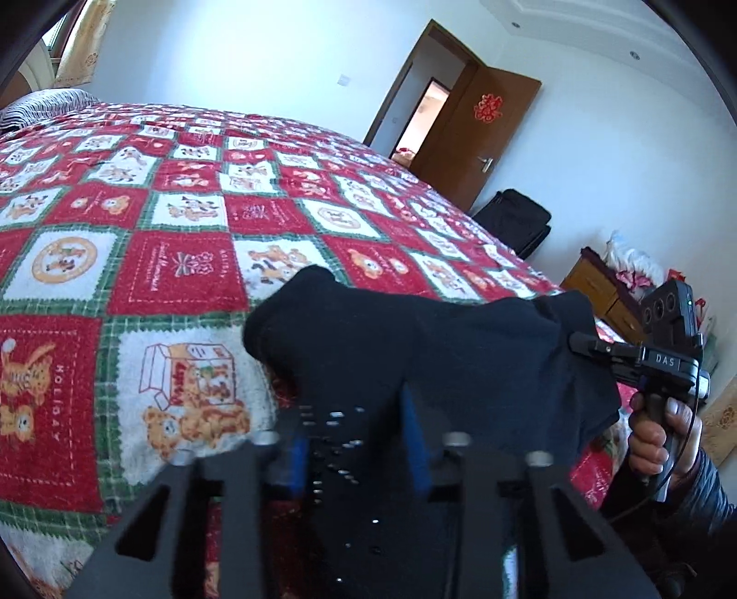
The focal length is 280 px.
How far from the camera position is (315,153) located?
55.4 centimetres

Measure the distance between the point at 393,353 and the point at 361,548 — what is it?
0.087 metres

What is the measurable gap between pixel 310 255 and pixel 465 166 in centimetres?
270.5

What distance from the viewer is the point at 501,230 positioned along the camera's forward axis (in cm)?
201.4

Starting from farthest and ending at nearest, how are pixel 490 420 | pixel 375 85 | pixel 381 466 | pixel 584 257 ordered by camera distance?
pixel 375 85 → pixel 584 257 → pixel 490 420 → pixel 381 466

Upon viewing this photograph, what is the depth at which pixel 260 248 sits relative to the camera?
0.688 ft

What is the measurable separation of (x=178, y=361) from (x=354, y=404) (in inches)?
3.26

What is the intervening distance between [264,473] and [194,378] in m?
0.065

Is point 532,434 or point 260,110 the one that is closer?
point 532,434

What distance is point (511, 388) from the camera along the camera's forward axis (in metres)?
0.147

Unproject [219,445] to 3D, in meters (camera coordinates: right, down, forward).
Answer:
(-0.056, 0.052, 0.094)

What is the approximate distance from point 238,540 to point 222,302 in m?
0.134

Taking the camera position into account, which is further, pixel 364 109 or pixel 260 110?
pixel 364 109

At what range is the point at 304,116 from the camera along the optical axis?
1.867 m

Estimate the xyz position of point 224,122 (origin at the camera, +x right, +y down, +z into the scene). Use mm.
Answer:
(-394, -559, 608)

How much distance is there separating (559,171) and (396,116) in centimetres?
296.4

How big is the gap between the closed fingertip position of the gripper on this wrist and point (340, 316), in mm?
35

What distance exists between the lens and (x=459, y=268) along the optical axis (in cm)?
37.2

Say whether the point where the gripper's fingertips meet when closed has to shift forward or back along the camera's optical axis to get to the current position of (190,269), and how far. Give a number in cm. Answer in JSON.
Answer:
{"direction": "forward", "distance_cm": 2.8}

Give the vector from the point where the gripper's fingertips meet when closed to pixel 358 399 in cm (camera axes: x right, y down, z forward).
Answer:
(0.0, -0.1, -2.2)

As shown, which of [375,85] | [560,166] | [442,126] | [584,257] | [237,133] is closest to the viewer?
[237,133]

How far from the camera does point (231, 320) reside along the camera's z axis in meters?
0.144

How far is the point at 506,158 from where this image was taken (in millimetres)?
2045

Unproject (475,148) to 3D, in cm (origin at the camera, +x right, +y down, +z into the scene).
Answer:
(110.1, -158.5, 218.3)

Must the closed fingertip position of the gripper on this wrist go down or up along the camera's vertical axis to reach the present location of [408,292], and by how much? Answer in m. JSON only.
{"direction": "up", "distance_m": 0.054}

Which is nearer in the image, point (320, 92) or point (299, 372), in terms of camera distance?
point (299, 372)

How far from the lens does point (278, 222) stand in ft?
0.839
